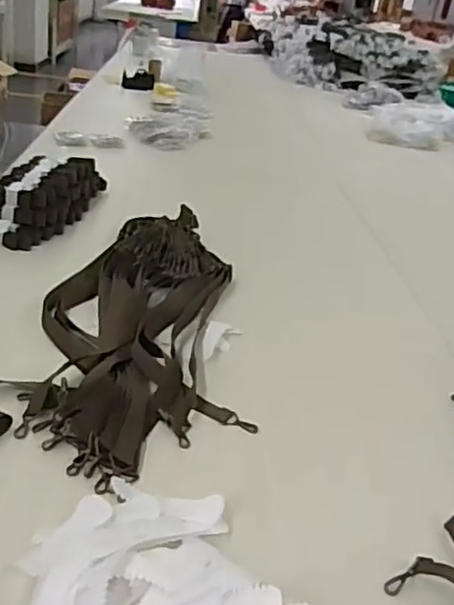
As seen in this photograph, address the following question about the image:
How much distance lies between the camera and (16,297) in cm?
142.1

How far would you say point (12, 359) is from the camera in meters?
1.236

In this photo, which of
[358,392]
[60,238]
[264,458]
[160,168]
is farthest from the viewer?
[160,168]

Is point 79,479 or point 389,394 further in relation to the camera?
point 389,394

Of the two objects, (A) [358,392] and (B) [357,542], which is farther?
(A) [358,392]

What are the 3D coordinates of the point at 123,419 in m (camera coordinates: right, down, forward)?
(-0.171, 0.194, 1.047)

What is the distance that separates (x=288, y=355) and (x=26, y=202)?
32.89 inches

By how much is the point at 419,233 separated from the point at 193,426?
5.069 feet

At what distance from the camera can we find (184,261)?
5.528 ft

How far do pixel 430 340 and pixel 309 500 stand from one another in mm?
670

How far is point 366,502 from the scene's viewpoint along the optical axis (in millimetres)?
1015

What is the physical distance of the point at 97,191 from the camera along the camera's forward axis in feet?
7.036

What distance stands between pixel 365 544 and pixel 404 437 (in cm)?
29.9

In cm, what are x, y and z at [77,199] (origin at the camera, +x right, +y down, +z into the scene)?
(-45.2, -30.9, 194.8)

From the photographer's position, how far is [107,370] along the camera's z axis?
113.4cm

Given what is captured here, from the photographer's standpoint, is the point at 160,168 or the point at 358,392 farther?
the point at 160,168

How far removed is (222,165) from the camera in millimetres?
2813

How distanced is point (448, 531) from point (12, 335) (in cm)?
87.4

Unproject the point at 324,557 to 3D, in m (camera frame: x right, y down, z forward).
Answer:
(0.135, 0.359, 0.907)

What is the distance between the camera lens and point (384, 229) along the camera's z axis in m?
2.413

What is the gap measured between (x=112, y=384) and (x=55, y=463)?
6.78 inches

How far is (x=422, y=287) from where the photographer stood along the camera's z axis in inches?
73.72

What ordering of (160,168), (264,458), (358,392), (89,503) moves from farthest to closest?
(160,168) → (358,392) → (264,458) → (89,503)
